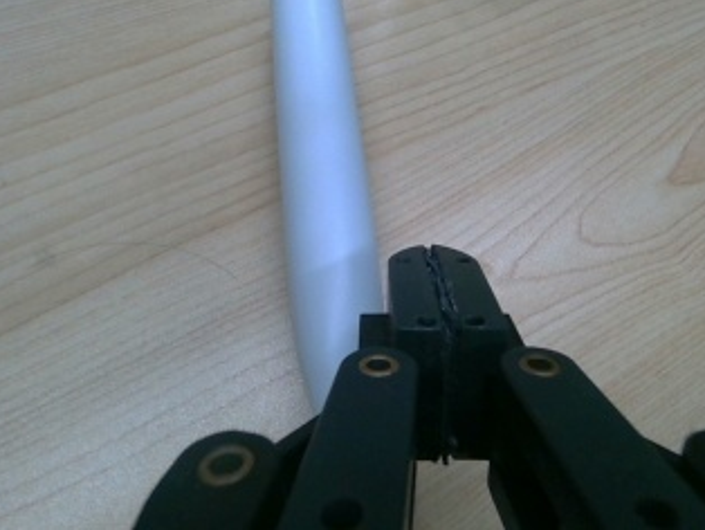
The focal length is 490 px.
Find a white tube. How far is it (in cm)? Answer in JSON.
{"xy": [322, 183], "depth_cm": 13.5}
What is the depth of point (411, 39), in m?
0.184
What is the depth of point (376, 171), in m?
0.158
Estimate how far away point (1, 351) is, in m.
0.126
